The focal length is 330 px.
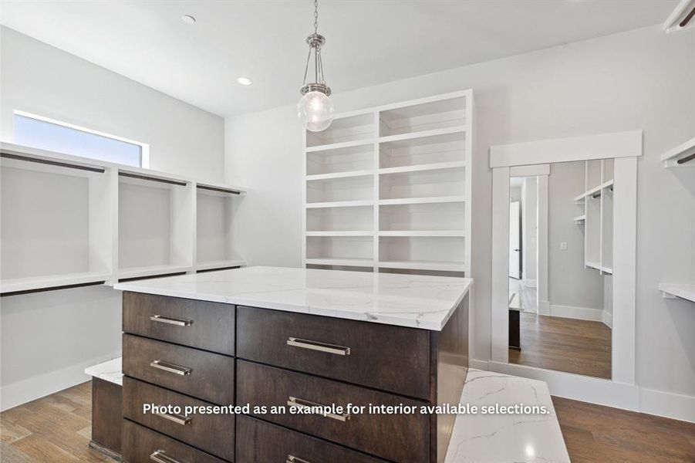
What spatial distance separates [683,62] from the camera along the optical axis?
2.27 metres

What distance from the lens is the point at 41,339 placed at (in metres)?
2.55

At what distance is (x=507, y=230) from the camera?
277cm

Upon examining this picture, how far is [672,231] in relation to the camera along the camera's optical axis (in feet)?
7.52

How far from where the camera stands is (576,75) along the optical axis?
8.39ft

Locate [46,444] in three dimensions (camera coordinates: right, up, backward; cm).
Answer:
(-179, -127, -194)

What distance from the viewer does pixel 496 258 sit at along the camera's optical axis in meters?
2.80

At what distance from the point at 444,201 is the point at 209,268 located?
2530 mm

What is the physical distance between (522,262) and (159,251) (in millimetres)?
3519

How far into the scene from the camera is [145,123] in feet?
10.9

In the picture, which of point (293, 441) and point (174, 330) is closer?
point (293, 441)

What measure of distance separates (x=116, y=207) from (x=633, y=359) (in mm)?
4152

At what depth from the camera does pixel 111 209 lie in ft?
8.80

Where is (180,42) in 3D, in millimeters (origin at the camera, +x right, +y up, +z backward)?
(-1304, 1482, -2553)

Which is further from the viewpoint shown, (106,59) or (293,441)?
(106,59)

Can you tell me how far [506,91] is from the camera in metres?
2.77

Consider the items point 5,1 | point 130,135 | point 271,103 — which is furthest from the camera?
point 271,103

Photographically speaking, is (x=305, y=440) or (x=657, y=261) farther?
(x=657, y=261)

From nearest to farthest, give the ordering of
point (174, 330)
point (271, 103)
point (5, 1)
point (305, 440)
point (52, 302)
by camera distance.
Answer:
point (305, 440) < point (174, 330) < point (5, 1) < point (52, 302) < point (271, 103)

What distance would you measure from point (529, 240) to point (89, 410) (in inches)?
142

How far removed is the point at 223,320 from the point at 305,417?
1.55ft

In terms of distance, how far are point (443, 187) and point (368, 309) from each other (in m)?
2.24

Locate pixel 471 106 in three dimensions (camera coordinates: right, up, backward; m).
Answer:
(0.99, 0.99, -2.59)
